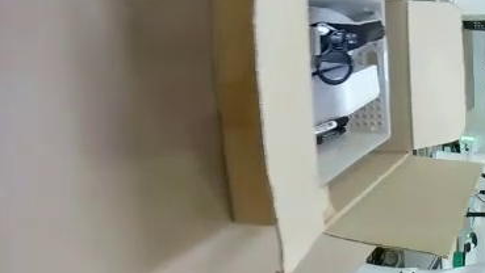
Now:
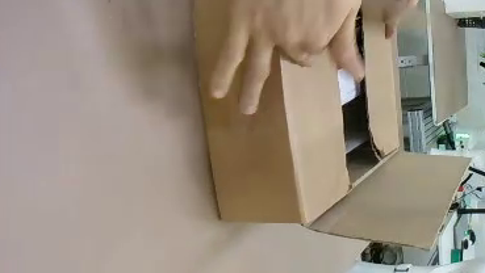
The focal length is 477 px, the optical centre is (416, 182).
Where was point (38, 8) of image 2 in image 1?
[57, 4]
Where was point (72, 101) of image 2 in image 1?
[90, 100]
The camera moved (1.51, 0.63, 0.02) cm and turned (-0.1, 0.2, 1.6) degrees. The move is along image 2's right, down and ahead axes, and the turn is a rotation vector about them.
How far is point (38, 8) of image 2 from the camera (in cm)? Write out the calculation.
In image 1: (57, 4)
Lens distortion: too large to triangulate
Depth ≈ 24.1 cm
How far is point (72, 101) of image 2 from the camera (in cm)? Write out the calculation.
In image 1: (90, 100)
Lens distortion: too large to triangulate
Depth ≈ 28.3 cm
